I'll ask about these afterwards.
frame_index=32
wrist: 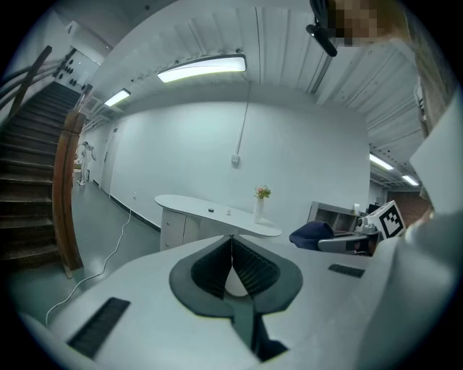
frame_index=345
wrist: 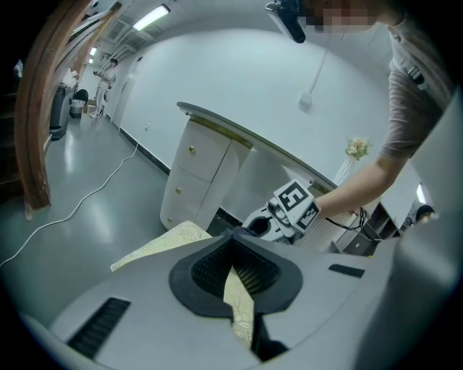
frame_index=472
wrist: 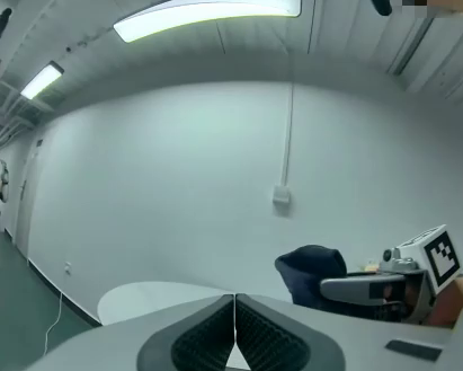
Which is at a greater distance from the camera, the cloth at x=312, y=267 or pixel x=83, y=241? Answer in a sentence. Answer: Between pixel x=83, y=241 and the cloth at x=312, y=267, the one that lies farther from the camera is pixel x=83, y=241.
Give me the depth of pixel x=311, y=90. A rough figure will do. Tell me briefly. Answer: The distance from the camera to pixel x=311, y=90 is 1.1m.
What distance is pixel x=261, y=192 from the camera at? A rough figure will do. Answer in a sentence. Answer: Relative to the camera, pixel x=261, y=192 sits at a depth of 1.0m.
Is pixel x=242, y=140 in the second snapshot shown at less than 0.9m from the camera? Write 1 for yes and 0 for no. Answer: 1
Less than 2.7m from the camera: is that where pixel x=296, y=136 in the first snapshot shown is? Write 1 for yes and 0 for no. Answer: 1
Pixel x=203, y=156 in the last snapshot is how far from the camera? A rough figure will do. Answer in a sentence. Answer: The distance from the camera to pixel x=203, y=156 in the last snapshot is 1.1m.
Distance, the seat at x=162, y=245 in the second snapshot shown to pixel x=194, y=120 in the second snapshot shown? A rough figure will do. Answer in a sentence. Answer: In the real scene, the seat at x=162, y=245 in the second snapshot shown and pixel x=194, y=120 in the second snapshot shown are separated by 0.5m, point to point.
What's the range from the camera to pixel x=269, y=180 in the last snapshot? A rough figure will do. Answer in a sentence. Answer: Along the camera's viewing axis, pixel x=269, y=180 in the last snapshot is 1.0m out.
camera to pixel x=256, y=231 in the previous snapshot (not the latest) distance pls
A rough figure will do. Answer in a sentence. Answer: In camera coordinates, pixel x=256, y=231 in the previous snapshot (not the latest) has a depth of 0.3m.
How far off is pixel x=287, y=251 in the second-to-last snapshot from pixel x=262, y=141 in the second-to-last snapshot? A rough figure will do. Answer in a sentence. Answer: The distance from pixel x=262, y=141 in the second-to-last snapshot to pixel x=287, y=251 in the second-to-last snapshot is 0.4m.
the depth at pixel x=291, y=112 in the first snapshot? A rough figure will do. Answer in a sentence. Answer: The range from the camera to pixel x=291, y=112 in the first snapshot is 1.2m.
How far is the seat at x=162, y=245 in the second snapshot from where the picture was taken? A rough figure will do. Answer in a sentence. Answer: Relative to the camera, the seat at x=162, y=245 in the second snapshot sits at a depth of 0.2m.
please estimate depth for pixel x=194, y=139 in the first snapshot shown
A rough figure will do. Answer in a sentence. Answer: Pixel x=194, y=139 in the first snapshot shown has a depth from the camera of 1.5m.
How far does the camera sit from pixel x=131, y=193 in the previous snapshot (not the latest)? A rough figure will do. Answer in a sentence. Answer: Pixel x=131, y=193 in the previous snapshot (not the latest) is at a depth of 0.7m.
